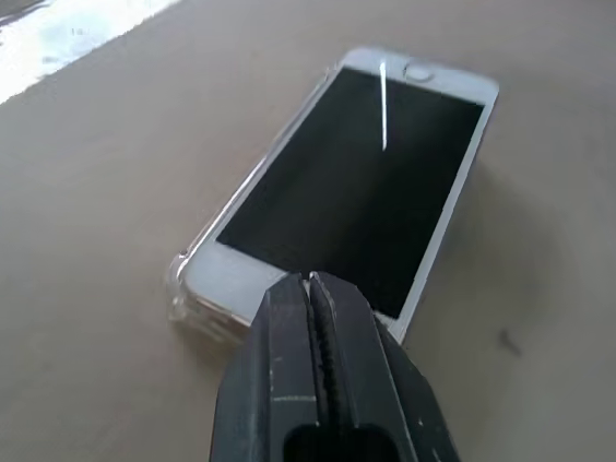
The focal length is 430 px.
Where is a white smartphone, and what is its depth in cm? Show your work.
Pixel: (350, 199)
Edge pixels: (263, 159), (443, 232)
Span in the image = √((443 − 263)² + (232 − 159)²) = 194 px
Real span ≈ 5.8 cm
Distance from the camera = focal length × real span ÷ span in the image = 430 × 5.8 ÷ 194 = 12.9 cm
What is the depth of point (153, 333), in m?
0.106
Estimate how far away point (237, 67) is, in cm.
16.8
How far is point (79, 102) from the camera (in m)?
0.145
